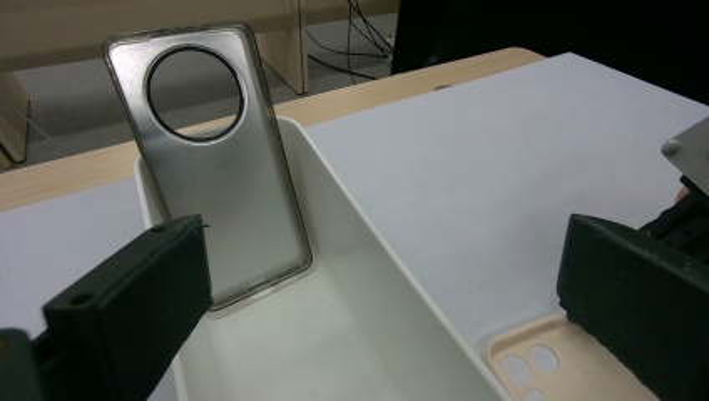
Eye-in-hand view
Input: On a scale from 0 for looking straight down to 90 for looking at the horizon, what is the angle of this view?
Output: 47°
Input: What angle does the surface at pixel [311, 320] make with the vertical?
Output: 88°
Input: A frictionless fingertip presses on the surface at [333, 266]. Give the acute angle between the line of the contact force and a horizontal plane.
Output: 3°
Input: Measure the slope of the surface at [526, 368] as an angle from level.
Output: 1°
